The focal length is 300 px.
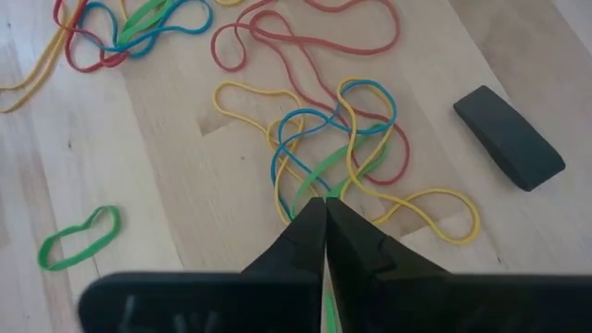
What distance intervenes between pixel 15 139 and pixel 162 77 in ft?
0.487

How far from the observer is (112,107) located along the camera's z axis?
23.8cm

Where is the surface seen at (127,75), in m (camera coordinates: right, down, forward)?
(-0.134, -0.072, 0.239)

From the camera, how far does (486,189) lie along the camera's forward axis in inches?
6.75

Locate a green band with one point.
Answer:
(316, 173)

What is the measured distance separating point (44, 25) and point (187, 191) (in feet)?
0.701

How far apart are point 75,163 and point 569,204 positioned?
33.5 cm

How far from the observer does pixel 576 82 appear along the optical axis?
0.169m

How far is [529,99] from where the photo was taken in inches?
6.80

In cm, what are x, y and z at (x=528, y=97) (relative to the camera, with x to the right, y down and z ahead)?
(13.6, -4.0, 17.3)

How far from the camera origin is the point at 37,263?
233 mm

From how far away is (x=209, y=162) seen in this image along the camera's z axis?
0.696 ft

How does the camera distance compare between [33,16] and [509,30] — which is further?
[33,16]

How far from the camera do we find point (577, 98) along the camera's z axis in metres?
0.167

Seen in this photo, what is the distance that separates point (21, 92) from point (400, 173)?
1.060 feet

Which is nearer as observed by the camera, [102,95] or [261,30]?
[261,30]

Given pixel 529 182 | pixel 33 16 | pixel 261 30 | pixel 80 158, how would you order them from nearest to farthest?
1. pixel 529 182
2. pixel 261 30
3. pixel 80 158
4. pixel 33 16

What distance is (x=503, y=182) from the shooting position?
0.557ft
